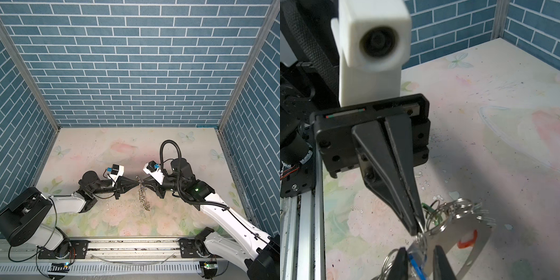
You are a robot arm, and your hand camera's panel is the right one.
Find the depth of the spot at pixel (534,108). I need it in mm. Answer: about 463 millimetres
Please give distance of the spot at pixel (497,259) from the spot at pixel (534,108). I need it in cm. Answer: about 36 centimetres
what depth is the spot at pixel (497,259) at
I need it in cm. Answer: about 26 centimetres
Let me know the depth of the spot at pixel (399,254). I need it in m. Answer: about 0.08 metres
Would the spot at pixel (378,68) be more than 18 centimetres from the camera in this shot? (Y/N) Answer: N
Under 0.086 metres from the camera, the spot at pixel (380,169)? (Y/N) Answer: N
